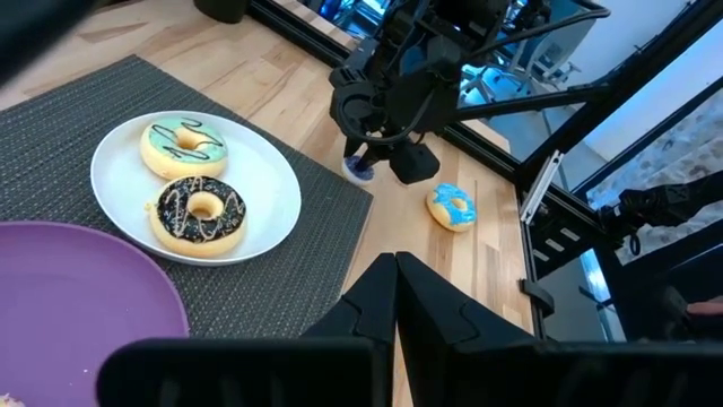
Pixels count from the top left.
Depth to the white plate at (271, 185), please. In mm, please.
Approx. 427 mm

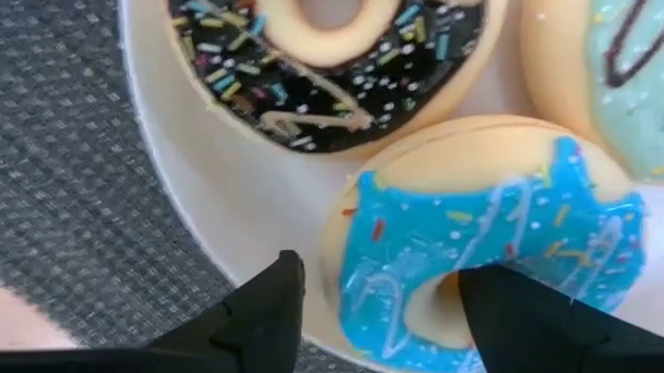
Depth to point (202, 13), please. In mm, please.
Approx. 85 mm

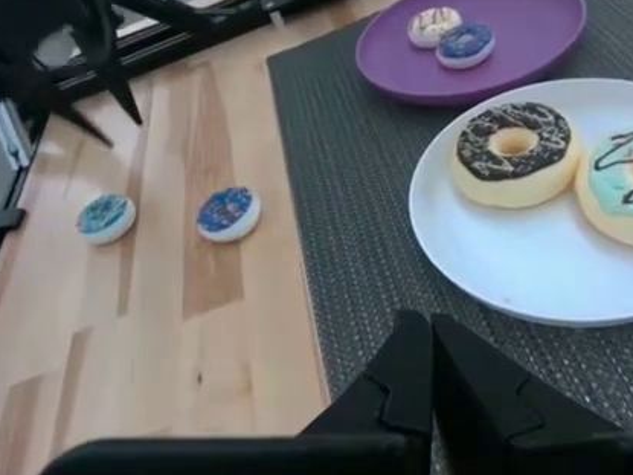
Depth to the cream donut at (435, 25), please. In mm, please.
Approx. 444 mm

